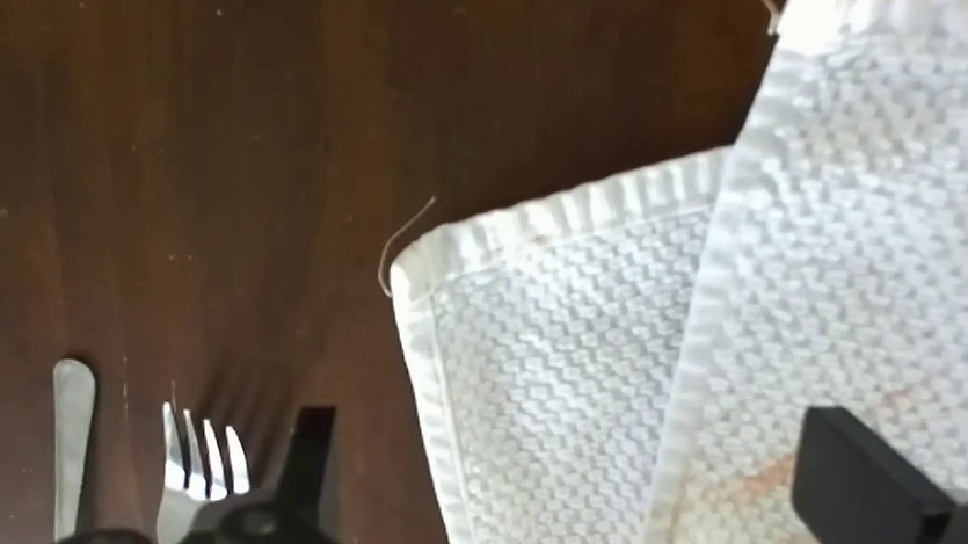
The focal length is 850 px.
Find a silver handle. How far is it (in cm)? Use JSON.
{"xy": [73, 439], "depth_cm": 25.7}
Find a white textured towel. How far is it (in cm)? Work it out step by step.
Location: (557, 414)
Opposite edges: (404, 348), (670, 400)
Size in pixels = √((670 - 404)² + (400 - 348)²) = 271 px
Actual size ≈ 6.4 cm
Depth = focal length · actual size / size in pixels = 850 · 6.4 / 271 = 20.1 cm
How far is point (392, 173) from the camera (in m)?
0.21
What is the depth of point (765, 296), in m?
0.18
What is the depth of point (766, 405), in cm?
19.5
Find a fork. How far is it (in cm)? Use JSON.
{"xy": [204, 471], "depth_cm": 24.7}
